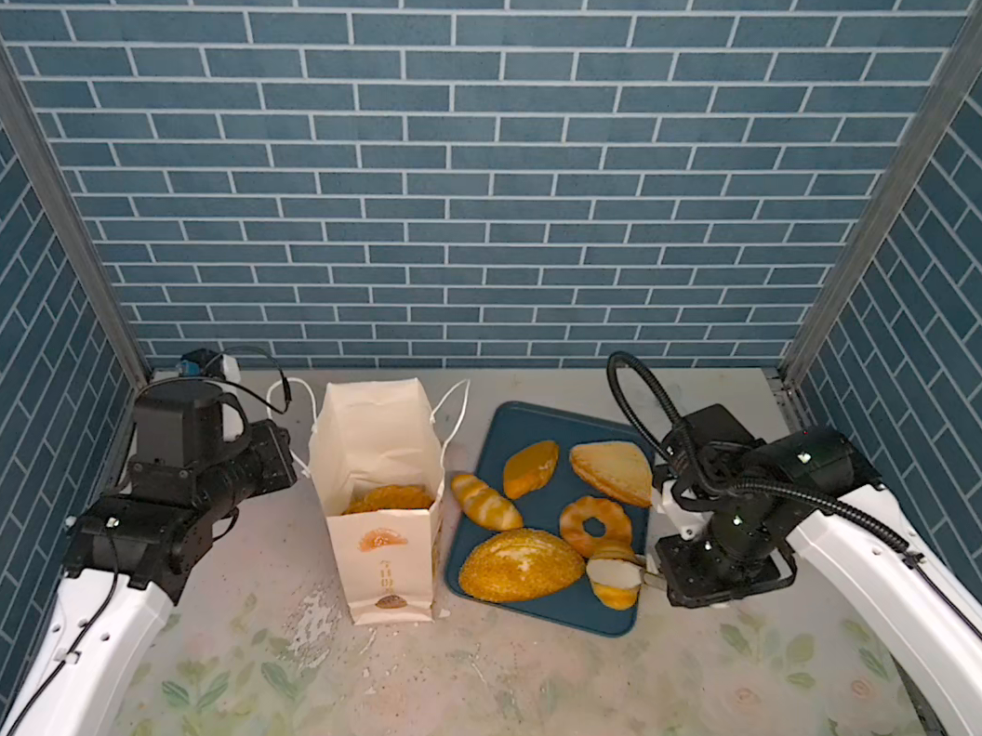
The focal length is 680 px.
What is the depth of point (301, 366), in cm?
128.7
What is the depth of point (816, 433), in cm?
52.3
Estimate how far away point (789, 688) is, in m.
0.88
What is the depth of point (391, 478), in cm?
103.1
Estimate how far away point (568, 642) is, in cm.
92.2
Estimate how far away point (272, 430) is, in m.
0.64
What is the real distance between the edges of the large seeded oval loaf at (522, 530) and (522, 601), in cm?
9.6
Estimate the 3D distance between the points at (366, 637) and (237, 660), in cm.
17.1
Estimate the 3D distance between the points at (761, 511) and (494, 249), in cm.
69.6
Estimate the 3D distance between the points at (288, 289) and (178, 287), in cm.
18.5
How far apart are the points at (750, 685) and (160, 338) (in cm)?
109.4
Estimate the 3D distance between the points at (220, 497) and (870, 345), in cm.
100.2
